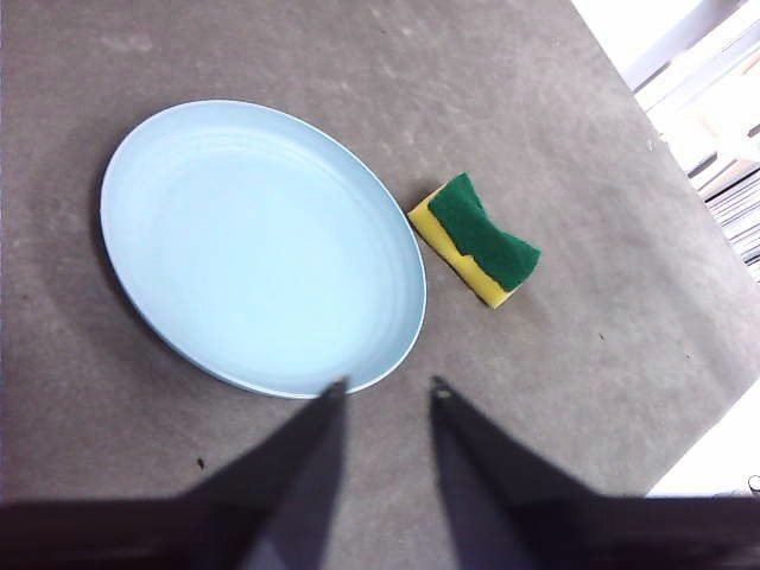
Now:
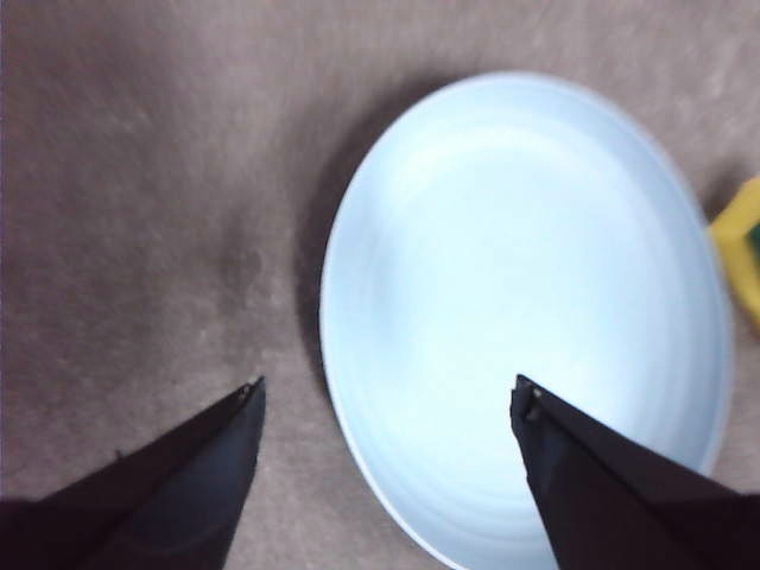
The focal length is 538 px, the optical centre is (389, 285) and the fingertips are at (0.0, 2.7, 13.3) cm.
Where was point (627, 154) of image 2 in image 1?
[337, 159]
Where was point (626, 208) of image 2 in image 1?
[344, 193]
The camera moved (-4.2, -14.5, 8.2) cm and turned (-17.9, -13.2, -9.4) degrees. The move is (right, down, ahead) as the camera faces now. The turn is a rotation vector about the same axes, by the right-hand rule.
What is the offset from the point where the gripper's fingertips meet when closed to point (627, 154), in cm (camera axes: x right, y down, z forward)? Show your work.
In image 1: (337, 159)
Lens distortion: small
Corrected for the turn = (337, 159) rotated by (17.9, 13.2, 9.4) degrees = (503, -39)
Parallax in y = -39 - 154 = -193 px
Pixels from centre = -39 - 285 = -324 px
Depth = (focal length * move down - pixels from centre * move ahead) / parallax = (538 * (-14.5) - (-324) * 8.2) / (-193) = (-7801 - (-2656.8)) / (-193) = -5144.2 / (-193) = 26.7 cm
Right of the camera = (x - centre x) * depth / focal length = (627 - 389) * 26.7 / 538 = 11.8 cm
Down from the camera = (y - centre y) * depth / focal length = (154 - 285) * 26.7 / 538 = -6.5 cm
From the fingertips = (right, down, depth) - fingertips = (11.8, -6.5, 26.7) - (0.0, 2.7, 13.3) = (11.8, -9.2, 13.4) cm
If I closed now, would that point be between the fingertips? no
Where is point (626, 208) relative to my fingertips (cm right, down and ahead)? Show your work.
In image 1: (344, 193)
Lens distortion: small
Corrected for the turn = (344, 193) rotated by (17.9, 13.2, 9.4) degrees = (504, 5)
Parallax in y = 5 - 208 = -203 px
Pixels from centre = 5 - 285 = -280 px
Depth = (focal length * move down - pixels from centre * move ahead) / parallax = (538 * (-14.5) - (-280) * 8.2) / (-203) = (-7801 - (-2296)) / (-203) = -5505 / (-203) = 27.1 cm
Right of the camera = (x - centre x) * depth / focal length = (626 - 389) * 27.1 / 538 = 11.9 cm
Down from the camera = (y - centre y) * depth / focal length = (208 - 285) * 27.1 / 538 = -3.9 cm
From the fingertips = (right, down, depth) - fingertips = (11.9, -3.9, 27.1) - (0.0, 2.7, 13.3) = (11.9, -6.6, 13.8) cm
If I closed now, would that point be between the fingertips? no
